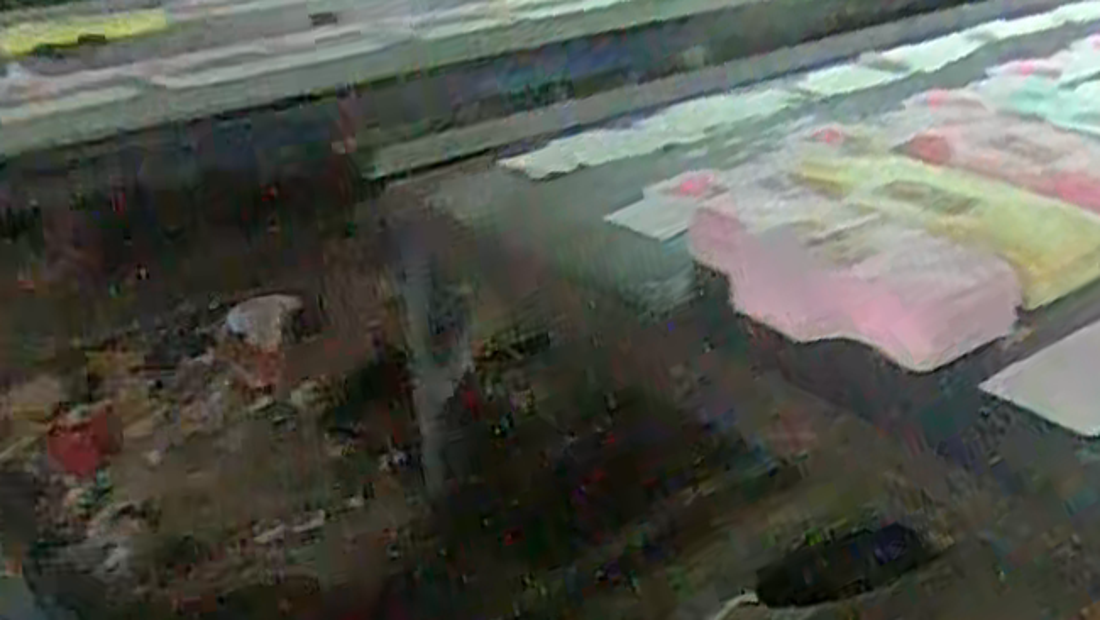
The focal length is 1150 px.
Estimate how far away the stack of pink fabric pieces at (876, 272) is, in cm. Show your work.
Edge pixels: (688, 244), (1015, 324)
True size ≈ 32.5 cm
Apparent size = √((1015 - 688)² + (324 - 244)²) = 337 px
Distance from the camera = focal length × true size / apparent size = 1150 × 32.5 / 337 = 110.9 cm
